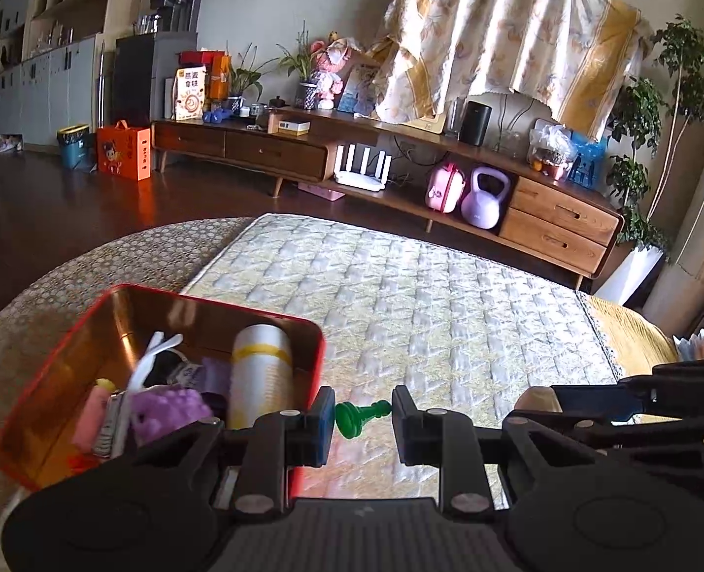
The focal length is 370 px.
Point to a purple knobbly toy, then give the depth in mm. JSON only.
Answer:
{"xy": [169, 413], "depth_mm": 186}

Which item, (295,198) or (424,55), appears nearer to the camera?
(424,55)

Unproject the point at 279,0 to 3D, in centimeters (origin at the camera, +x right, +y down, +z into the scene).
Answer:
(-41.7, -161.8, 158.9)

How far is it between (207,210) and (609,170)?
1.979 metres

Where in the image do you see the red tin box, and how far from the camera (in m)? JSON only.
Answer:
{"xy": [56, 358], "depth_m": 0.189}

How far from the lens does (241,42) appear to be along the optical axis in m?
1.781

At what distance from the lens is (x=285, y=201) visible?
1.847 m

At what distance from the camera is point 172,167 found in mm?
2092

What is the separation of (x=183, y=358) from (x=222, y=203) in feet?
5.315

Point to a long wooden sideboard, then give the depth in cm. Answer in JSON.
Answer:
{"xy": [553, 216], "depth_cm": 139.1}

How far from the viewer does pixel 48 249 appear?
1.222 meters

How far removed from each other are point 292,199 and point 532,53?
1395mm

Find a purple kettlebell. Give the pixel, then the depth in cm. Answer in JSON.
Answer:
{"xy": [485, 201], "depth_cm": 148.8}

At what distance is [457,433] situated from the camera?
8.9 centimetres

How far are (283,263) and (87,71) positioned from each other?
273.7 centimetres

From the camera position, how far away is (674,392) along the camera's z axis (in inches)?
4.81

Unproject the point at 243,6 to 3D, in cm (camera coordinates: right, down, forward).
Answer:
(-65.5, -167.3, 165.9)

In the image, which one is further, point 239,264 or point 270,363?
point 239,264

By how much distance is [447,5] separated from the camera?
1291 mm

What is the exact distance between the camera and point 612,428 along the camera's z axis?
10.5 centimetres

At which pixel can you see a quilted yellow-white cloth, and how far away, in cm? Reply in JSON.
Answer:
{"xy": [416, 314], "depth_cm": 40.2}

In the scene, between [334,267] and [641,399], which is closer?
[641,399]
